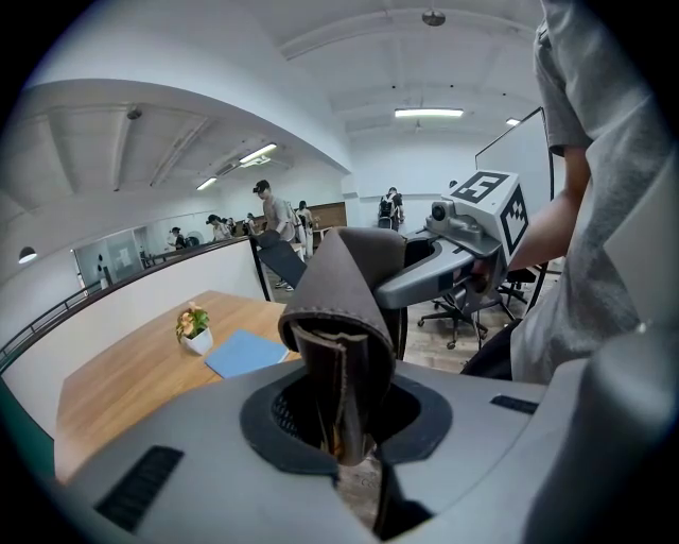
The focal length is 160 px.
Operator: how far away is pixel (464,143) from the camera in this shot
Robot: approx. 2.65 m
Operator: I want to know how far pixel (359,190) is from the camera.
Robot: approx. 3.87 m
Operator: Which one is deeper in the image, pixel (211,262) or pixel (226,321)?
Robot: pixel (211,262)
Operator: Which would the camera see as farther away: pixel (284,250) or pixel (474,290)?
Robot: pixel (284,250)
Operator: How far is pixel (315,125) from where the picture was taken?
Robot: approx. 2.01 m
